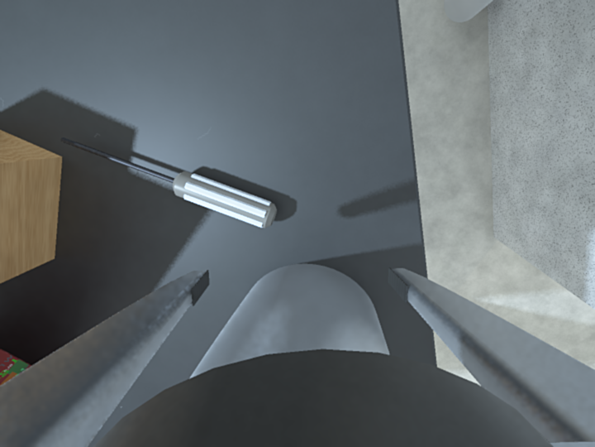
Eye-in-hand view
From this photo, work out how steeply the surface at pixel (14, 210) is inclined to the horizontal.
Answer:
90 deg.
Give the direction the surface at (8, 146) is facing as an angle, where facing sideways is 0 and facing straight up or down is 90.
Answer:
0 deg.
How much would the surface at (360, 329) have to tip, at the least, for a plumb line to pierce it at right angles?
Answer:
87 deg.
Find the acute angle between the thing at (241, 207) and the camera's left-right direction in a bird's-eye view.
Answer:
19 deg.
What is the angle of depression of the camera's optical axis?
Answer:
69 deg.
